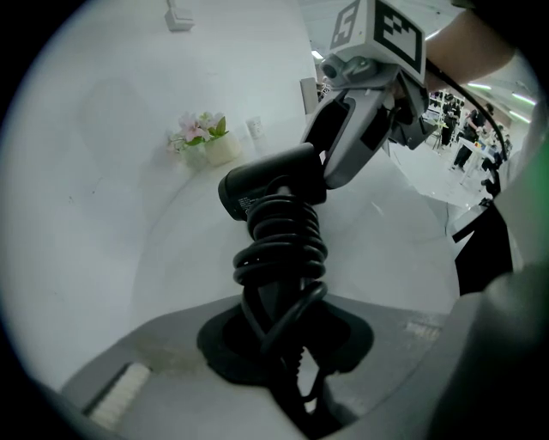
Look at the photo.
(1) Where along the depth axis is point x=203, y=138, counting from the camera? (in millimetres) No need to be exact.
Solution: about 289 mm
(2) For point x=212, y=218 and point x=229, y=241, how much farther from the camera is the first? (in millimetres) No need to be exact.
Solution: about 42 mm
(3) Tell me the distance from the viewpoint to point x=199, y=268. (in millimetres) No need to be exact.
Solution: about 159 mm
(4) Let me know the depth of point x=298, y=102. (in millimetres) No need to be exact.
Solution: about 895 mm
